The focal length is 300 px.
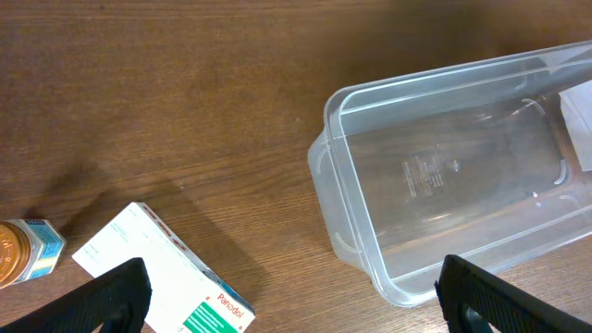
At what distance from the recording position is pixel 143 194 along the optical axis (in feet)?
0.782

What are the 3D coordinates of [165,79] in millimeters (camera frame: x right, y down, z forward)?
(-115, -77, 260)

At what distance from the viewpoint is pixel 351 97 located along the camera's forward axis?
18.3cm

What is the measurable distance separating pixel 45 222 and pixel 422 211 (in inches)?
12.15

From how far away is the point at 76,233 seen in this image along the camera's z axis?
22.3 centimetres

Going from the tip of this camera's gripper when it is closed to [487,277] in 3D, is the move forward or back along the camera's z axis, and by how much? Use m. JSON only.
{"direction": "back", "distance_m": 0.019}

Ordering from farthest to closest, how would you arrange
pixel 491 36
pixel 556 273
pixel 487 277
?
pixel 491 36, pixel 556 273, pixel 487 277

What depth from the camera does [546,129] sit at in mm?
342

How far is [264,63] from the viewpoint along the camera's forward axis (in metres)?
0.283

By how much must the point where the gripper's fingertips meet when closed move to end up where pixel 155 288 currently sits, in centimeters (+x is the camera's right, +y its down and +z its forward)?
(-9.4, 4.8, 10.5)

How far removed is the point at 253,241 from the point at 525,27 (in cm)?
41.3

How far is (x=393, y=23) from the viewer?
0.324 m

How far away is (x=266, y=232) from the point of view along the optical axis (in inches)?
9.98

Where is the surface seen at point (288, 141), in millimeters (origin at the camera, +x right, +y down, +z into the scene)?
(-9, -23, 273)

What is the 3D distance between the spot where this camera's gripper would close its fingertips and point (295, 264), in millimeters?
165

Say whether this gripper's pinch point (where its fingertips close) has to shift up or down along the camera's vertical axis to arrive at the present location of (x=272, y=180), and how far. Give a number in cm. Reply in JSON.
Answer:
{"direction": "up", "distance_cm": 2.2}

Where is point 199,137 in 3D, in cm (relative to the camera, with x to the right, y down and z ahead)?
(-8.4, -2.6, 25.6)

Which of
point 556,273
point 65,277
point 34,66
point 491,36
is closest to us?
point 65,277

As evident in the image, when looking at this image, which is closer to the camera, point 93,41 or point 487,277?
point 487,277

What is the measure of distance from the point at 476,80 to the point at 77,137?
319mm

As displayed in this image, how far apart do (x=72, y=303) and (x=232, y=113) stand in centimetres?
21.6

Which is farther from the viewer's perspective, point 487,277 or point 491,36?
point 491,36

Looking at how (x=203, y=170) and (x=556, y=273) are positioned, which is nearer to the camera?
(x=203, y=170)

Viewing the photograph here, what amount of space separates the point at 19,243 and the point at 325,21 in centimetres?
30.3

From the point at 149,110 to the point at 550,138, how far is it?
42.5cm

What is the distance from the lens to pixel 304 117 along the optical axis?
28.1 centimetres

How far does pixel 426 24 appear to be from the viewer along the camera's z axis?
1.097ft
